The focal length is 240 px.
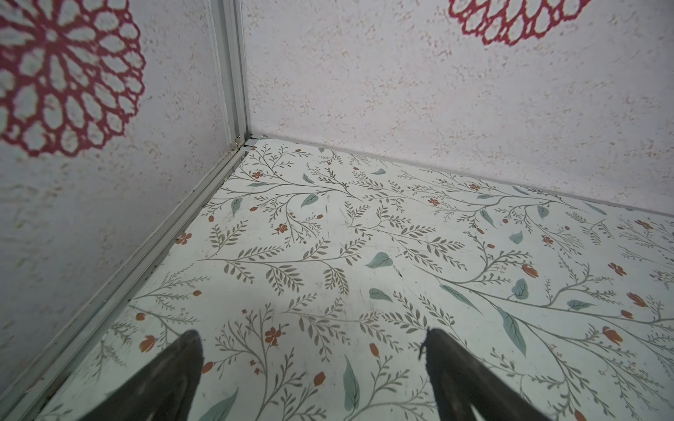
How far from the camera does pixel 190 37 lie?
32.3cm

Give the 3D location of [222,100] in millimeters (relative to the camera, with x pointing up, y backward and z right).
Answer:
(178, -418, -167)

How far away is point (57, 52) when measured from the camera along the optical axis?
0.187 metres

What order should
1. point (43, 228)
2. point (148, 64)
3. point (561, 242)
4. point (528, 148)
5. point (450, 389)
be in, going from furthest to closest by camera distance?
1. point (528, 148)
2. point (561, 242)
3. point (148, 64)
4. point (43, 228)
5. point (450, 389)

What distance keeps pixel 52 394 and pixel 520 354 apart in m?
0.364

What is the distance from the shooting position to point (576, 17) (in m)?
0.299

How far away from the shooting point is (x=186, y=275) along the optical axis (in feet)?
0.756

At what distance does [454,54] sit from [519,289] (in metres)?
0.306

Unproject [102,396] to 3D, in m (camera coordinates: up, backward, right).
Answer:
(-0.121, -0.161, -0.146)

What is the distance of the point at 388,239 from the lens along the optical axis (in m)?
0.286

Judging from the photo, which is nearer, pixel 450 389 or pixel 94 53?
pixel 450 389

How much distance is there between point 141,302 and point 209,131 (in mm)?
285

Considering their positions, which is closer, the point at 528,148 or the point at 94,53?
the point at 94,53

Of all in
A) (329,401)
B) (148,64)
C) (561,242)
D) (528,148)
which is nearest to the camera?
(329,401)

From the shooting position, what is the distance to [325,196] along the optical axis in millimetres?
331

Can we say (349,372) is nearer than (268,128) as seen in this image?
Yes

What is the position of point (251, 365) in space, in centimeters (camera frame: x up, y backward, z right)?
(-11.4, -18.3, -5.1)

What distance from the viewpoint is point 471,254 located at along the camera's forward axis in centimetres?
27.9

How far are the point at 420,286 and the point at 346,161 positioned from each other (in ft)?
0.736

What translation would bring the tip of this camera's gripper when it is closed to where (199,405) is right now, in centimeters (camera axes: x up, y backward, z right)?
(-7.7, -6.9, -8.0)

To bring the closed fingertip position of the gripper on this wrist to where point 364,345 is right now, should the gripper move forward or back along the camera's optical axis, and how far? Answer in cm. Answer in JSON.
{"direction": "forward", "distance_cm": 10.6}

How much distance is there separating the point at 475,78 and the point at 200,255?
44.3cm

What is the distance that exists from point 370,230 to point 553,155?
368mm

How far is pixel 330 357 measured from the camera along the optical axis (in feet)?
0.626

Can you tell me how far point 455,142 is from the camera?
419mm

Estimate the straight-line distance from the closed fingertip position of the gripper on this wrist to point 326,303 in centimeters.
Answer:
13.3

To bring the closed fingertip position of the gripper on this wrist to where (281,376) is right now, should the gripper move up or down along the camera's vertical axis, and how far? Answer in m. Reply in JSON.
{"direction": "down", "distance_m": 0.068}
